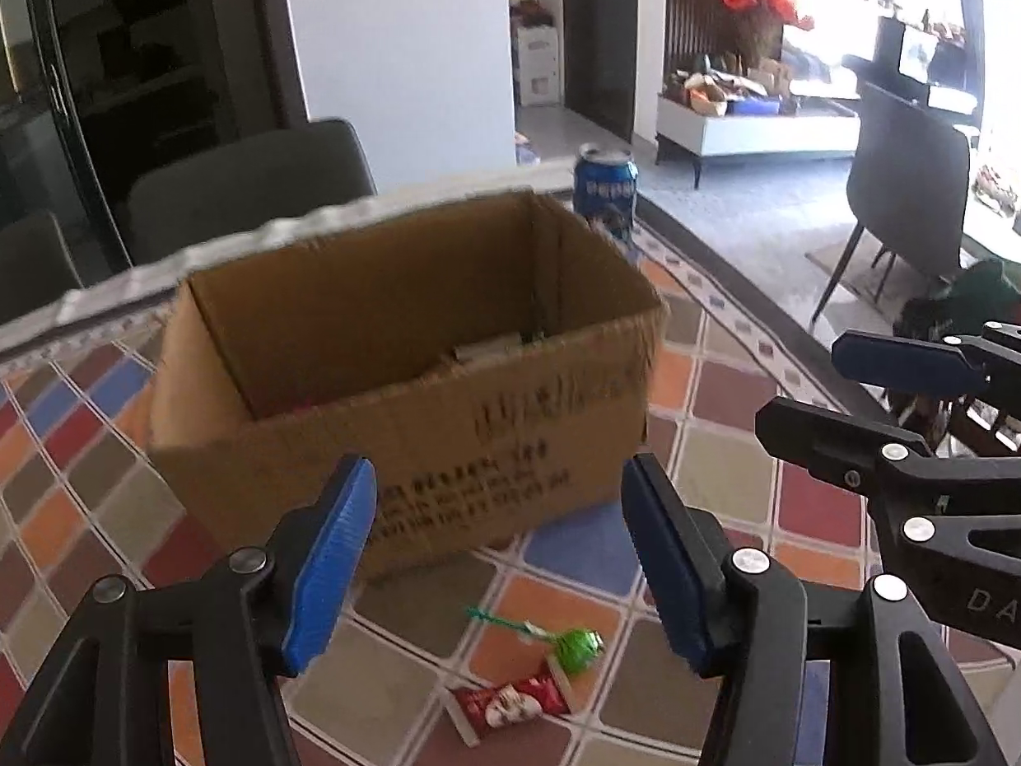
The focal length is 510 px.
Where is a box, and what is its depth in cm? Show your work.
Position in the image: (300, 355)
Endpoints: (366, 226), (451, 552)
Span in pixels = √((451 - 366)² + (552 - 226)²) = 337 px
Physical span ≈ 19.5 cm
Depth = focal length × physical span / span in pixels = 510 × 19.5 / 337 = 29.5 cm
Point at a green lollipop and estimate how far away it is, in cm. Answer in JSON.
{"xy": [575, 649], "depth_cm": 21.6}
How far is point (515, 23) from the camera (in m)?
3.145
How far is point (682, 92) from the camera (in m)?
2.099
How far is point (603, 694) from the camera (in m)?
0.212
